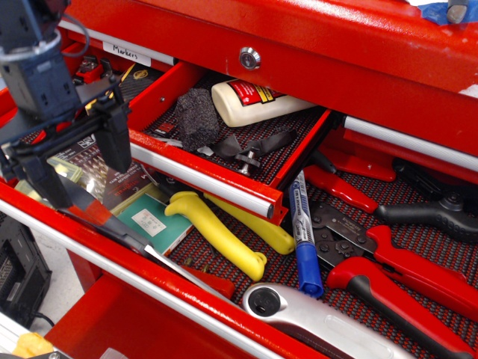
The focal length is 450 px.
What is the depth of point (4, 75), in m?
0.30
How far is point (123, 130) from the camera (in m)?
0.33
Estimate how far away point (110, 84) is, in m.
0.32
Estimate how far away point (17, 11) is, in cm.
25.8
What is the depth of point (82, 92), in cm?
32.0
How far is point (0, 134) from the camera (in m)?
0.29
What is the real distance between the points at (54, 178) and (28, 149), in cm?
2.5
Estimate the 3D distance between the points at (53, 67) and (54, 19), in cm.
2.9
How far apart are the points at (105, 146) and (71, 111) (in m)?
0.06
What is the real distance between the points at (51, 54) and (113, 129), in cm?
6.8
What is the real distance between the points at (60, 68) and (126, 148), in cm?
7.7
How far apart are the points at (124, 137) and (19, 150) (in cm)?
7.3
